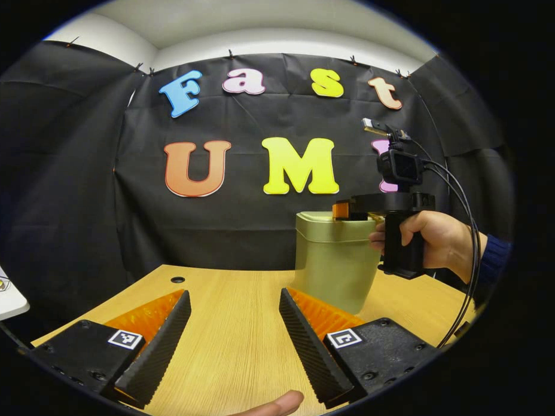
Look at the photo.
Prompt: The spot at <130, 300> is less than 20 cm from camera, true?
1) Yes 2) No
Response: 2

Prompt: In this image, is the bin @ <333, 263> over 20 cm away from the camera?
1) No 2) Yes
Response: 2

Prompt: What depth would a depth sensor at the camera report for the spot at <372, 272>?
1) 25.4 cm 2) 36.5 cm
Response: 2

